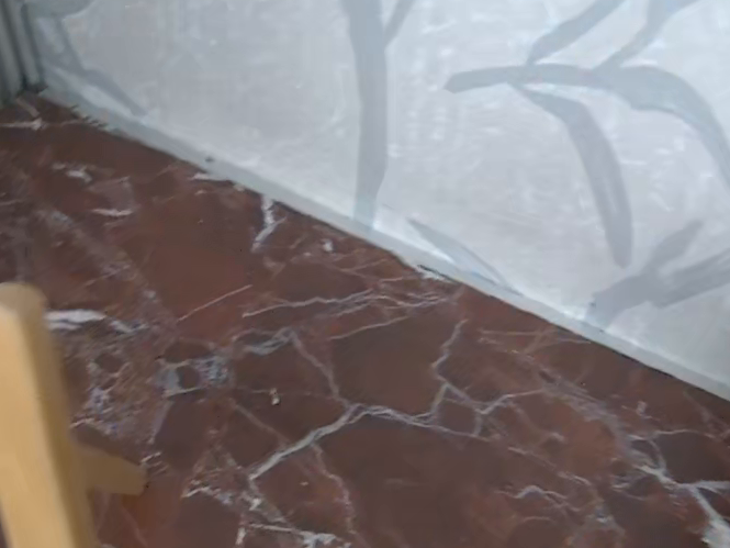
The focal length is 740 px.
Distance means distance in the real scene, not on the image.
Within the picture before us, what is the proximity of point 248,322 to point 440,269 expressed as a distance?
152 millimetres

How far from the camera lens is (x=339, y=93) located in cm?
57.2

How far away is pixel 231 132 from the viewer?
654mm

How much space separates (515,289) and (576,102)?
5.75 inches

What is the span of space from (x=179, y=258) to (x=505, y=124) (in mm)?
258

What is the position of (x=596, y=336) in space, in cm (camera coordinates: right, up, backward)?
(16.9, -4.3, -53.6)

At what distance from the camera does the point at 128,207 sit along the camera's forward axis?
0.60 m

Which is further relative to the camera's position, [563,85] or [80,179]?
[80,179]

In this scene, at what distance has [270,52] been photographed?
1.916ft

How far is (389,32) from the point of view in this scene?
1.706 feet

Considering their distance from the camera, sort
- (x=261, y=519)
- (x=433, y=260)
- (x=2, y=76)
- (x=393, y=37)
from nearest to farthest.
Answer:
(x=261, y=519), (x=393, y=37), (x=433, y=260), (x=2, y=76)

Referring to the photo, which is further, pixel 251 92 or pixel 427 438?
pixel 251 92

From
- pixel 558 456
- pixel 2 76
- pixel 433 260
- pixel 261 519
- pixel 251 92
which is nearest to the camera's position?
pixel 261 519

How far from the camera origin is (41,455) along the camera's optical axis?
0.20 m

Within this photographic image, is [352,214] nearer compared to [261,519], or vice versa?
[261,519]

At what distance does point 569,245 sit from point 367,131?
0.571 ft

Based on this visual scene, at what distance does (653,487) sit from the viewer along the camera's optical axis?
0.45 metres

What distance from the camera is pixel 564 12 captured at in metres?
0.45

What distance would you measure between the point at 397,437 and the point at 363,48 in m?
0.26

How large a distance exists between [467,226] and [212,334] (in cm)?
20.7

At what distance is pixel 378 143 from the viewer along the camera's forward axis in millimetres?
577

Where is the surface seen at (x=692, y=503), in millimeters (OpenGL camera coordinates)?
(196, -128, -439)

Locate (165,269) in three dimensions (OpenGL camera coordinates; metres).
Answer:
(-0.149, 0.003, -0.555)
